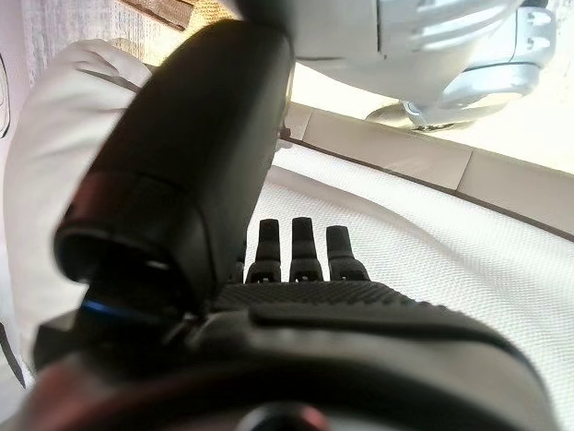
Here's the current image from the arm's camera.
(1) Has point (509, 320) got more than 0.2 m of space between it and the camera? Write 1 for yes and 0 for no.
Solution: 1
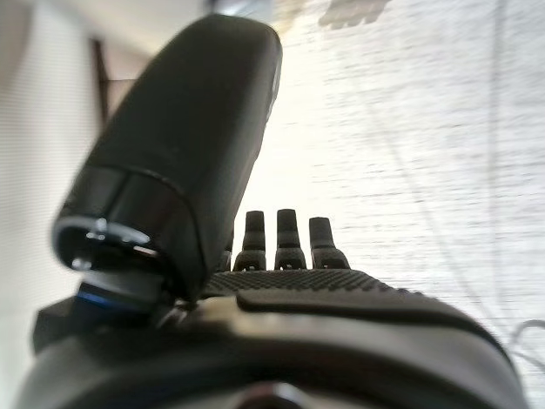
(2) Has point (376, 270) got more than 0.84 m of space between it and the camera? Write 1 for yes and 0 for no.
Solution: 0
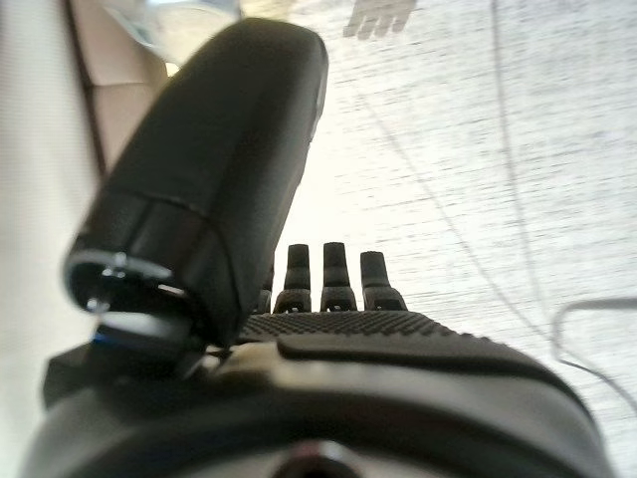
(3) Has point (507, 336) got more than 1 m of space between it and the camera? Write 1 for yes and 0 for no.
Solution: 0
